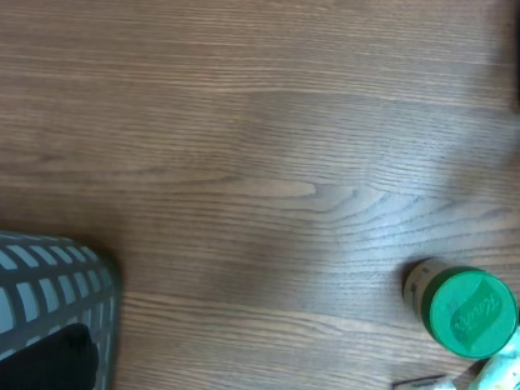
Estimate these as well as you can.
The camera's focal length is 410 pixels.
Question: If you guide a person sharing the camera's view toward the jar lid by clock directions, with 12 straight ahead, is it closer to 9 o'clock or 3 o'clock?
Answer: 3 o'clock.

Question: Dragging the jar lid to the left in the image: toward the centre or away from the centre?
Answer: Toward the centre.

